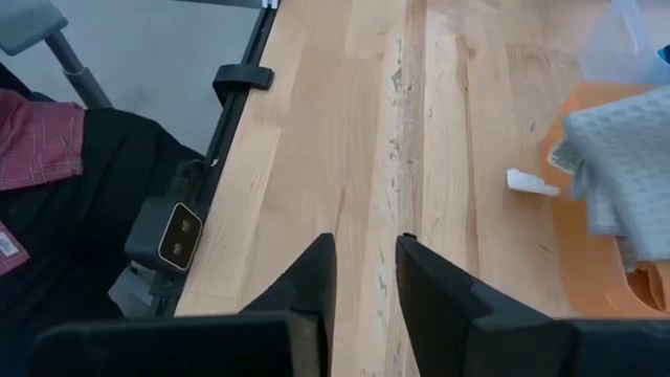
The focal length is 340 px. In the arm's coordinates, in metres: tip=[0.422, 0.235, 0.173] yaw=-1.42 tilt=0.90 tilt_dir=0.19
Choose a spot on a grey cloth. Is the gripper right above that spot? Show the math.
Grey cloth: at (618, 132)
Where the gripper would land: (365, 328)
Gap right in the picture: about 0.157 m
Gap up in the picture: about 0.095 m
Picture right, in the arm's axes = (cos(yaw), sin(yaw)) = (cos(-1.42), sin(-1.42)) = (0.150, -0.989)
Picture up, in the arm's axes = (-sin(yaw), cos(yaw)) = (0.989, 0.150)
Move = gap right * picture right + gap up * picture up = 0.157 * (0.150, -0.989) + 0.095 * (0.989, 0.150) = (0.118, -0.141) m
Target = tip + move = (0.422, 0.235) + (0.118, -0.141) = (0.540, 0.094) m
Length of the move = sqrt(0.118^2 + (-0.141)^2) = 0.184 m
Lined up (within 0.02 m)? 0.184 >= 0.02, so no
